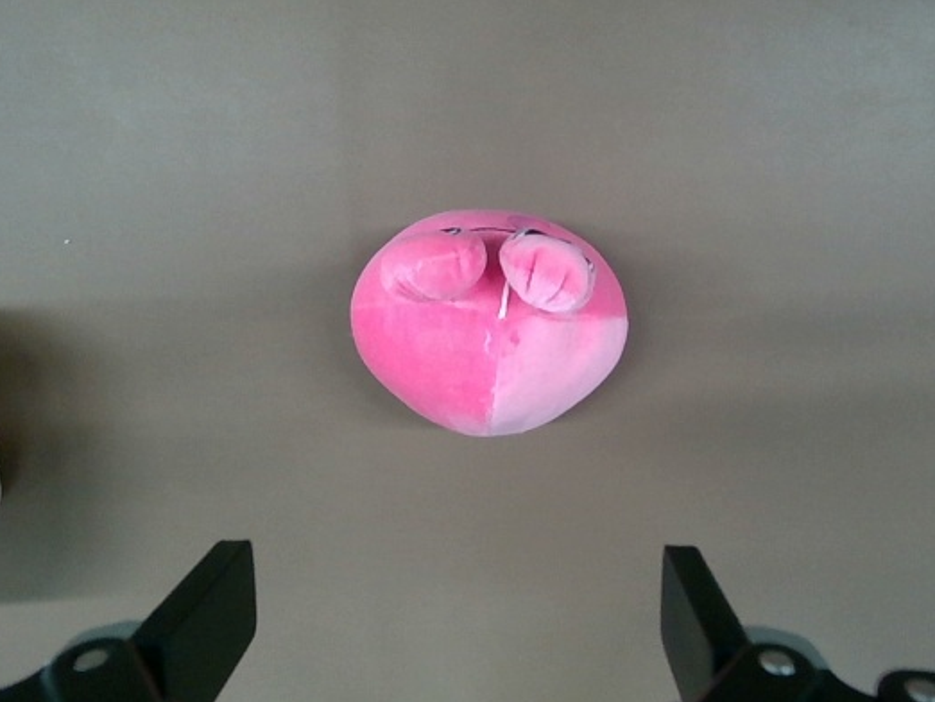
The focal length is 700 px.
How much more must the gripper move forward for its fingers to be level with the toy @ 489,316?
The toy @ 489,316 lies ahead of the gripper tips, along the gripper axis, by 24.1 cm.
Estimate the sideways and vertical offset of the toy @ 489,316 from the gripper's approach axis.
The alignment correction needed for the toy @ 489,316 in the gripper frame is 0.1 cm to the right and 2.9 cm up.
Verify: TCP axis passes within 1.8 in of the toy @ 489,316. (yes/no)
yes
